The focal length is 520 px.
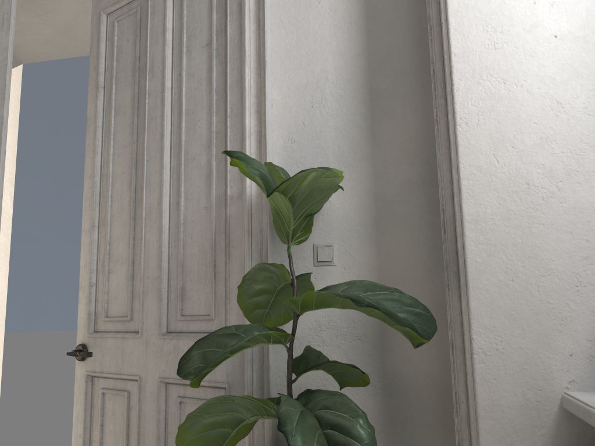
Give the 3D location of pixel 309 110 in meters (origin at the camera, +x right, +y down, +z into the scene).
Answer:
(0.04, -0.43, 1.90)

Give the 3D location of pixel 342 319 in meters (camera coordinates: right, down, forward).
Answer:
(0.15, 0.32, 1.76)

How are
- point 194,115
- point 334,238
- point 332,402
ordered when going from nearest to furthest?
point 332,402, point 334,238, point 194,115

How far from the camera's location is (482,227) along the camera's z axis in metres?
1.36

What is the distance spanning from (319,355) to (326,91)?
3.13ft

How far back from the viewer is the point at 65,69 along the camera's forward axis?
3782cm

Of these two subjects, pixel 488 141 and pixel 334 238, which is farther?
pixel 334 238

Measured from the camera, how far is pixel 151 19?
237 centimetres

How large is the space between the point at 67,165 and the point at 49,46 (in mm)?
40815

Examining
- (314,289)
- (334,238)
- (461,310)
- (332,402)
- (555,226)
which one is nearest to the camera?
(332,402)

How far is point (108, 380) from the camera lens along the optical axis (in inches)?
89.2

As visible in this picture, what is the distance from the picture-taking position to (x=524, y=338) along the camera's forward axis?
130cm

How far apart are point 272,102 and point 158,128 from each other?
597 mm

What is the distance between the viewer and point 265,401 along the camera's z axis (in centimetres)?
141

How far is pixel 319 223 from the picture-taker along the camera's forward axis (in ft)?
5.99

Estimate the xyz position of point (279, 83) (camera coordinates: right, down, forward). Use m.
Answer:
(-0.07, -0.54, 1.94)

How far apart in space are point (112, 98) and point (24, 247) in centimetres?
4325

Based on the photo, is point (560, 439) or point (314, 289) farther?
point (314, 289)

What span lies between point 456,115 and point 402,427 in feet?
3.25

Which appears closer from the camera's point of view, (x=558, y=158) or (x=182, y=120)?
(x=558, y=158)

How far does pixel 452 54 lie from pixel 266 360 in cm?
113

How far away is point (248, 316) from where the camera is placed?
67.3 inches

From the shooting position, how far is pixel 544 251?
1.32m
